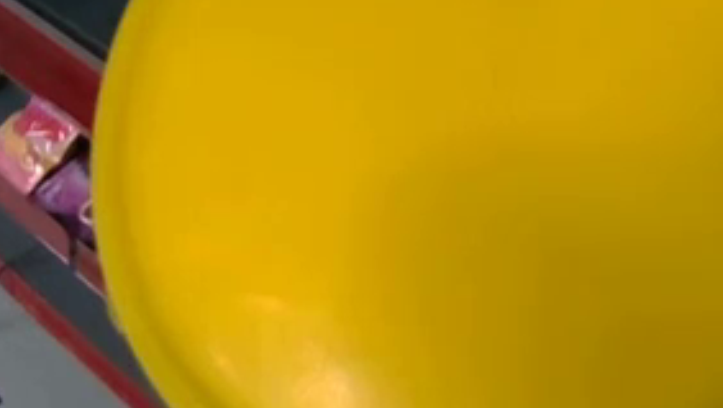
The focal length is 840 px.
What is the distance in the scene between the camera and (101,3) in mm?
504

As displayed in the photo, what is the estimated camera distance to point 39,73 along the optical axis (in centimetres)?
50.9

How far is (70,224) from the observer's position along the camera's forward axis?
0.961 meters

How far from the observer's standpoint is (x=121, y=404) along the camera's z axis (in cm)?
136.0

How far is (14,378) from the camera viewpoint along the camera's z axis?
144.5 cm

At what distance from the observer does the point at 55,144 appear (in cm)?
102.5
